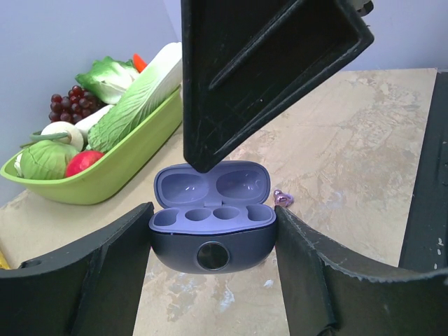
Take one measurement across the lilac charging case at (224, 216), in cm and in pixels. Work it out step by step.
True size ~ 6.1 cm
Opposite edges: (149, 222), (274, 213)
Size in pixels = sqrt((274 - 149)**2 + (222 - 213)**2) = 125 px
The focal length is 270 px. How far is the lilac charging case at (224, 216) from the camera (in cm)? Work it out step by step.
Depth = focal length * true size / size in pixels = 270 * 6.1 / 125 = 13.2 cm
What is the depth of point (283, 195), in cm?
35.9
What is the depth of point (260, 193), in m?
0.149
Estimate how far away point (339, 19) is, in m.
0.085
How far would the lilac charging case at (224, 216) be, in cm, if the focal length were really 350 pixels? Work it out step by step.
Depth = focal length * true size / size in pixels = 350 * 6.1 / 125 = 17.1 cm
